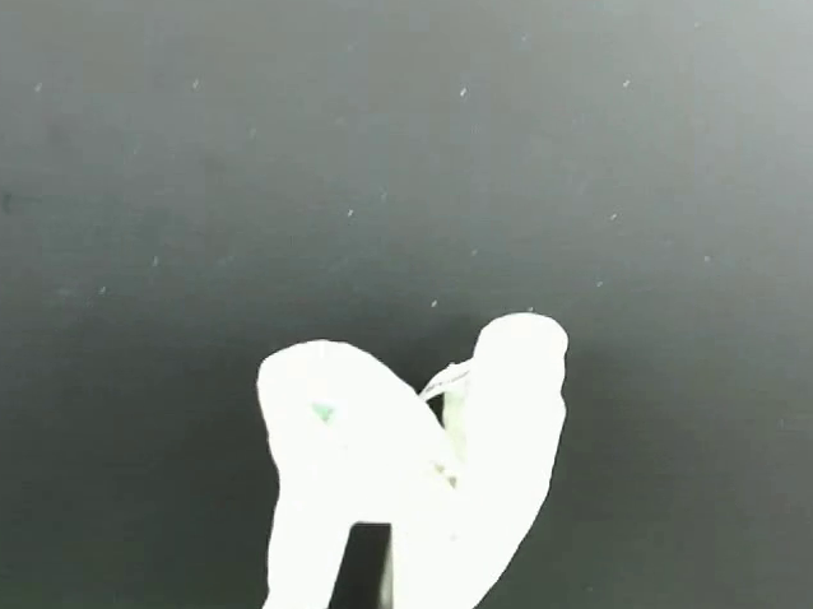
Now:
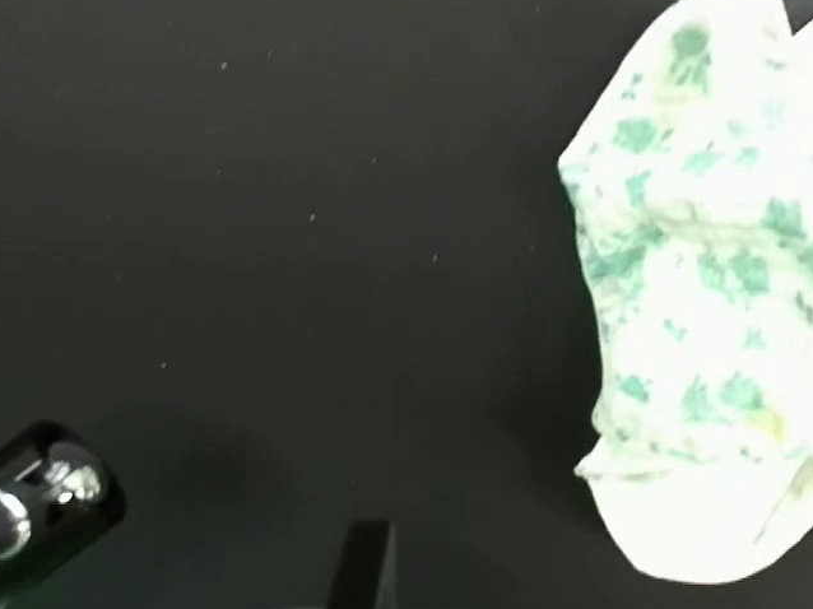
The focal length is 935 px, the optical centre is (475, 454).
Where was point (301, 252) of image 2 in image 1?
[425, 332]
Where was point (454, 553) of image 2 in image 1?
[576, 522]
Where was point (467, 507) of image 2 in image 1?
[580, 485]
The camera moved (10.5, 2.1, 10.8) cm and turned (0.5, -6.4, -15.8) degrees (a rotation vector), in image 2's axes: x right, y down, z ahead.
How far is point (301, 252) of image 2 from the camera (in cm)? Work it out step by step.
Same point in image 1: (425, 332)
Lens distortion: small
Without the rotation = (425, 332) rotated by (-0.5, 6.4, 15.8) degrees = (562, 345)
Parallax in x = 562 − 301 = 261 px
Pixels from centre = 562 − 475 = 87 px
Depth = (focal length × move right − pixels from centre × move ahead) ÷ parallax = (935 × 10.5 − 87 × 10.8) ÷ 261 = (9817.5 − 939.6) ÷ 261 = 8877.9 ÷ 261 = 34.0 cm
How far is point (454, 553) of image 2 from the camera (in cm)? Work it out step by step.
Same point in image 1: (576, 522)
Lens distortion: small
Without the rotation = (576, 522) rotated by (-0.5, 6.4, 15.8) degrees = (658, 571)
Parallax in x = 658 − 454 = 204 px
Pixels from centre = 658 − 475 = 183 px
Depth = (focal length × move right − pixels from centre × move ahead) ÷ parallax = (935 × 10.5 − 183 × 10.8) ÷ 204 = (9817.5 − 1976.4) ÷ 204 = 7841.1 ÷ 204 = 38.4 cm
